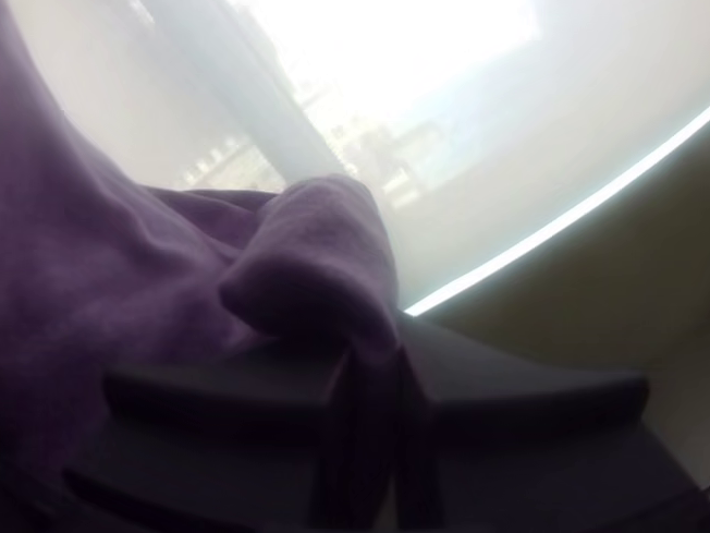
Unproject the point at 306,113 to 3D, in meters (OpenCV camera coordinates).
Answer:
(-0.052, -0.157, 0.363)

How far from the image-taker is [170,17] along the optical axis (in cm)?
27.1

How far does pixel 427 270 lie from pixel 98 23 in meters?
0.527

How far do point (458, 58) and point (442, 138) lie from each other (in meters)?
0.097

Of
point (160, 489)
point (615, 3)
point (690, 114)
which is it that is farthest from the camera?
point (690, 114)

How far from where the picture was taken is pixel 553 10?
310 millimetres

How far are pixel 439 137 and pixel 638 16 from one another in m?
0.358

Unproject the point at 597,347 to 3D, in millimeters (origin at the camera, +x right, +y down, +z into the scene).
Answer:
(598, 222, 782)

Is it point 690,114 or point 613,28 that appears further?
point 690,114

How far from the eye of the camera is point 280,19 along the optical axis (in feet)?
0.964

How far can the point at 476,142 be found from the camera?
412 mm

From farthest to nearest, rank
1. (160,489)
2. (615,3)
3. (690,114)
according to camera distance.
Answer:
1. (690,114)
2. (615,3)
3. (160,489)

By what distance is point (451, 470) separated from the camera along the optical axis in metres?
0.037

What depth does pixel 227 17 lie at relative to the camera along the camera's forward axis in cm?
28.3

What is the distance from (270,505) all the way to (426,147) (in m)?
0.420

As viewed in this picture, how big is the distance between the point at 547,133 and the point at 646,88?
0.200m

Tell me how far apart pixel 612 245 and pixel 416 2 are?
1.797ft

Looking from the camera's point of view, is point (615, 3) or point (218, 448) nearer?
point (218, 448)

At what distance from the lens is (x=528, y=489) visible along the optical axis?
0.032m

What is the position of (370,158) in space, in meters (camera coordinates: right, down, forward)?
(0.017, -0.121, 0.408)

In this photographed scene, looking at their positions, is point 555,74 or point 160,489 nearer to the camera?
point 160,489

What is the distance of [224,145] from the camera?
0.370 meters

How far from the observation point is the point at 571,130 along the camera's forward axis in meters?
0.414
